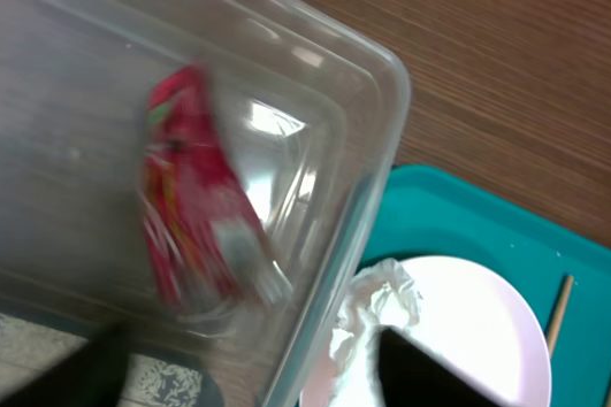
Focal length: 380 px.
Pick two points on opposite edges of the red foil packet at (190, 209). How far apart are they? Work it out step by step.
True size: about 14.7 cm
Edge pixels: (148, 106), (234, 315)
Size in the image = sqrt((234 - 148)^2 + (315 - 106)^2) = 226 px
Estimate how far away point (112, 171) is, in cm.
23.8
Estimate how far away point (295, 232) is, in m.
0.255
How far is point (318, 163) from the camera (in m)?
0.256
